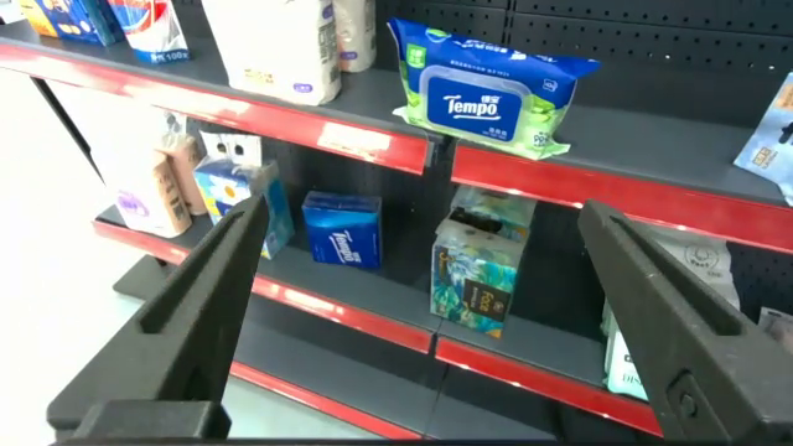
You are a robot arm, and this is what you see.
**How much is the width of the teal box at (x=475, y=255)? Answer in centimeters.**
13.2 centimeters.

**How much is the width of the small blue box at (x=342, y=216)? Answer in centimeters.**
14.5 centimeters.

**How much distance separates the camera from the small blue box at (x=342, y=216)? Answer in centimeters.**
77.7 centimeters.

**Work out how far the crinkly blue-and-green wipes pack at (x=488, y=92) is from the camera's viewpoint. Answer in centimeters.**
39.3 centimeters.

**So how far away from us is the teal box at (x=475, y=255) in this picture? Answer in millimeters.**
612 millimeters.

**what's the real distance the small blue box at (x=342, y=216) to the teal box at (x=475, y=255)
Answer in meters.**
0.283 meters.

